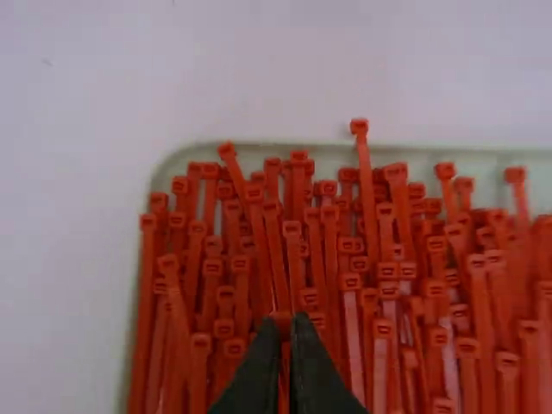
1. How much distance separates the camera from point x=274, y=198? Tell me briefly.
About 17.7 cm from the camera.
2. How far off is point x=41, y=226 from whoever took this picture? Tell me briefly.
18.6 cm, roughly.
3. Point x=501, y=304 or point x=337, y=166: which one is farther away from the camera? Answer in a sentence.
Point x=337, y=166 is the farther one.
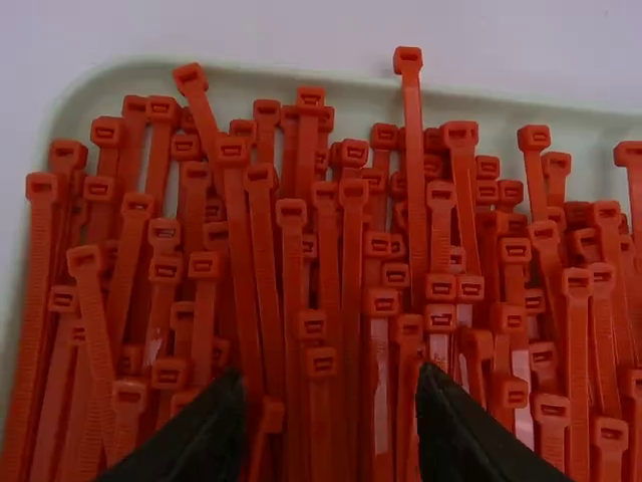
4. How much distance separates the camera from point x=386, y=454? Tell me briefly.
About 10.9 cm from the camera.
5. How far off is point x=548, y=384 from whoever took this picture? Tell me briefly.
11.7 cm, roughly.
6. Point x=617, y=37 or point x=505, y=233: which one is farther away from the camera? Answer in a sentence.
Point x=617, y=37 is the farther one.
